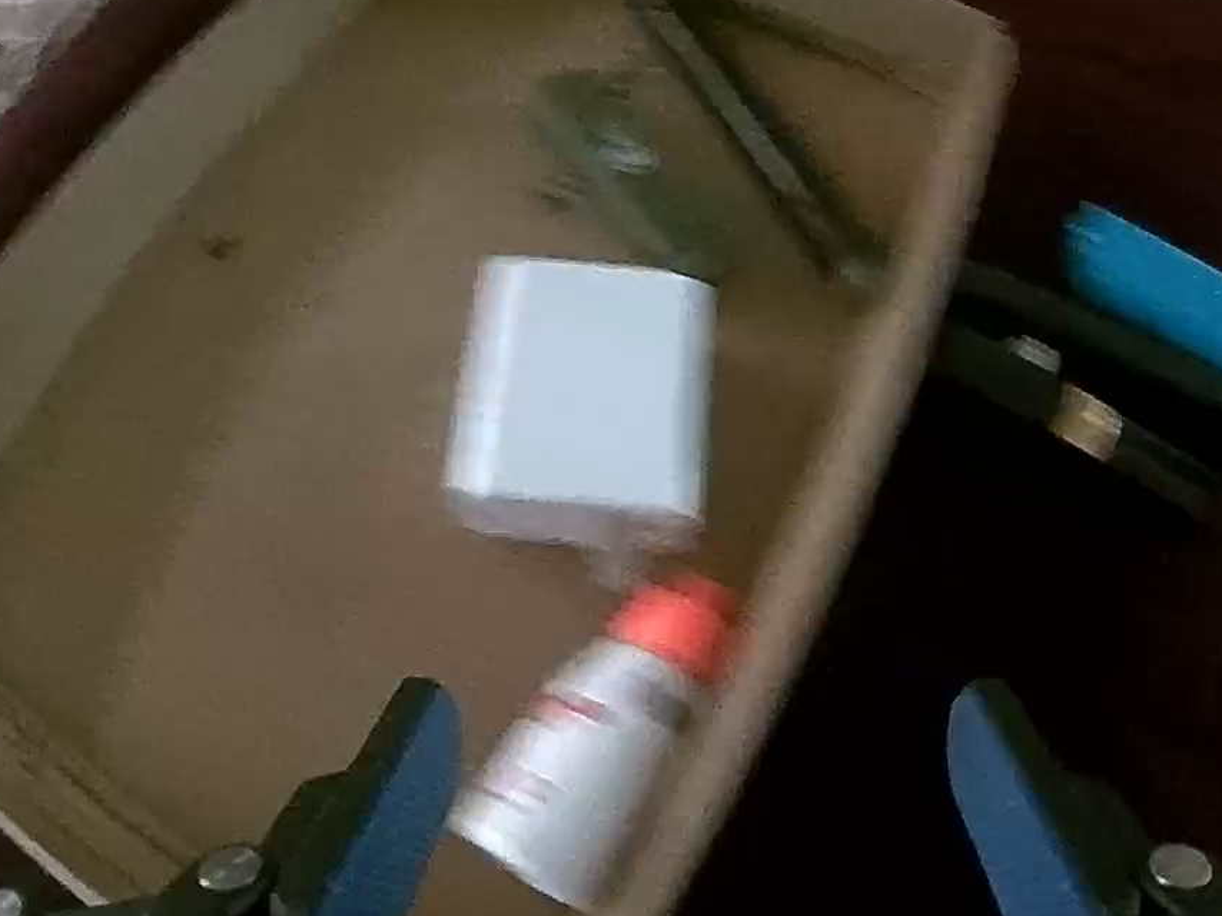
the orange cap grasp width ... 21 millimetres.
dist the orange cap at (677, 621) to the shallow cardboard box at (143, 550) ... 135 millimetres.
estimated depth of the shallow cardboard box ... 186 millimetres.
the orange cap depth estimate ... 174 millimetres.
